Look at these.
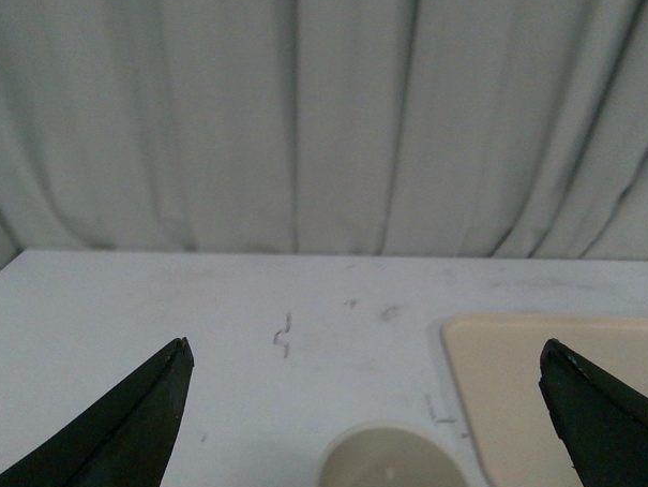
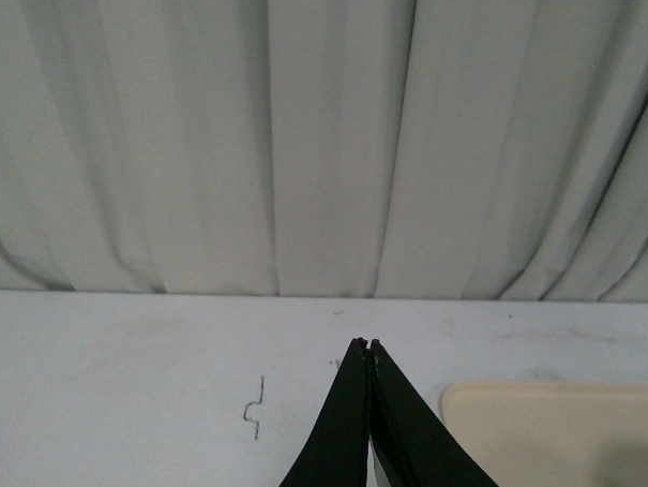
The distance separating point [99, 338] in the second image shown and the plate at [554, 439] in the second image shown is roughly 0.472 m.
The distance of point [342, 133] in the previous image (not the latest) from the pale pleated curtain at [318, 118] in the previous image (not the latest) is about 0.032 m.
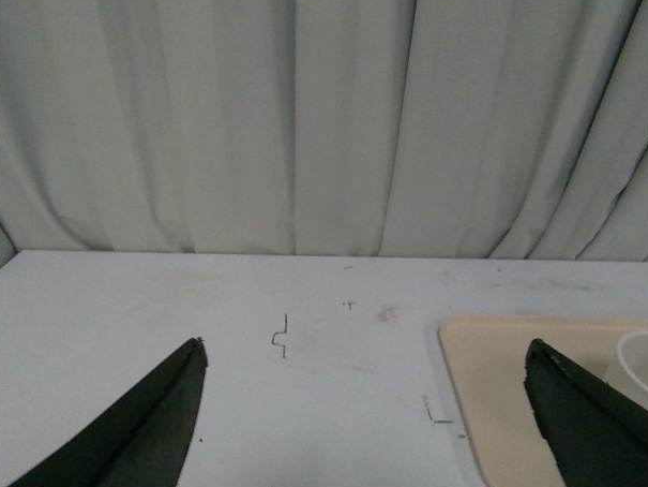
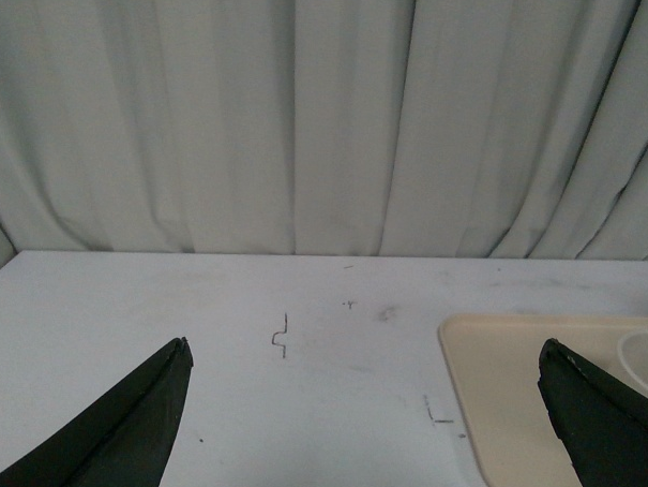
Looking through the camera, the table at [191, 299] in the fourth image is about 0.524 m away.
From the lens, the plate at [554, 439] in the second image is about 0.376 m away.
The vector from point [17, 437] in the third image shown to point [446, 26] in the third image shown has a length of 0.541 m.
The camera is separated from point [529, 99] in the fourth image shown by 0.479 m.
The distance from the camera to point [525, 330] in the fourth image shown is 0.488 m.
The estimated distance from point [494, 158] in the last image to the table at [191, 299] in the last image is 0.407 m.
